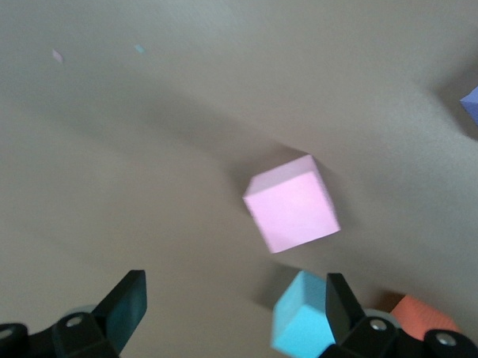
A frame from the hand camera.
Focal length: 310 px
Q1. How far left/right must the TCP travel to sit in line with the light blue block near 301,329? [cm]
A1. 5.6 cm right

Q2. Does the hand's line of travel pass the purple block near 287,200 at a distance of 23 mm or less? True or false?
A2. false

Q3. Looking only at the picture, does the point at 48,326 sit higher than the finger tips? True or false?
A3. false

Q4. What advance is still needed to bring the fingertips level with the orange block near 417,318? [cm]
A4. 13.7 cm

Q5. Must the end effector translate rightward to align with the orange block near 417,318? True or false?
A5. true

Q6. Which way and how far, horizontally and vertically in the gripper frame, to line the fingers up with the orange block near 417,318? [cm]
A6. 17.5 cm right; 9.9 cm down

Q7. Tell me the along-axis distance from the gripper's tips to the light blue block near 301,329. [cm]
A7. 13.0 cm

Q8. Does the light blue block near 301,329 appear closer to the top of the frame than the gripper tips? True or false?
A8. false

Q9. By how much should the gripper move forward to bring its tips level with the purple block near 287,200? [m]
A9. 0.101 m

